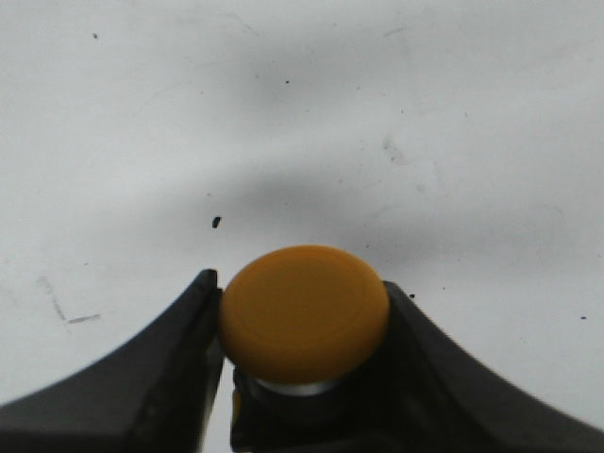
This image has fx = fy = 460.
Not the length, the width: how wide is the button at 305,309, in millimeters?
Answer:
~37 mm
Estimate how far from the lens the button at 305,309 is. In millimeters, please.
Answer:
~102 mm
